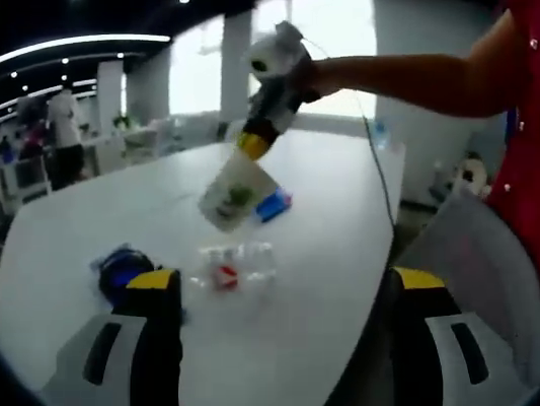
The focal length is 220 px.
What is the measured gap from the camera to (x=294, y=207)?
566 mm

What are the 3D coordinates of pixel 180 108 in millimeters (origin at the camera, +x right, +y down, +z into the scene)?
(-1867, -1888, 3842)

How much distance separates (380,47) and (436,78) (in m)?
2.305

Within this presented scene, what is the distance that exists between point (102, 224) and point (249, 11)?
3.415 meters

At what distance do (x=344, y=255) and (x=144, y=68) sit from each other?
6196 millimetres

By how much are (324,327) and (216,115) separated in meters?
3.612

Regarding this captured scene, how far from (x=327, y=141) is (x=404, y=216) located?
1211mm

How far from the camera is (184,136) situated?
104.04 inches

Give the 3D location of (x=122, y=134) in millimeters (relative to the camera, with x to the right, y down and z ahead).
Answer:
(-2224, -938, 2527)

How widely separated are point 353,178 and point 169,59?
15.712 feet

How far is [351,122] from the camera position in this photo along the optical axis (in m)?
2.179

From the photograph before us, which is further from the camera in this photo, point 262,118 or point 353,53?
point 353,53

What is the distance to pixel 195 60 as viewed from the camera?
3.195 m

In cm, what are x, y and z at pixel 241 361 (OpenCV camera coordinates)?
(-3.7, 18.9, 20.3)

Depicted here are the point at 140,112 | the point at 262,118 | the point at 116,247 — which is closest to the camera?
the point at 262,118

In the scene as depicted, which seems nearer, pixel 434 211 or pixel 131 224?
pixel 131 224

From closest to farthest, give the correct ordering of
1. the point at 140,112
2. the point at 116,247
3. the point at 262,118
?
1. the point at 262,118
2. the point at 116,247
3. the point at 140,112

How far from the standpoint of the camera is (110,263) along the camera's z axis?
0.987 ft

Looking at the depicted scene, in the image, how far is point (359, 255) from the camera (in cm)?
37.7

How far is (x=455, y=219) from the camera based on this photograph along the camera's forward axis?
21.0 cm

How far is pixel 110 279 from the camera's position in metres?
0.271

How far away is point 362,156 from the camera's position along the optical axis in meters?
1.104
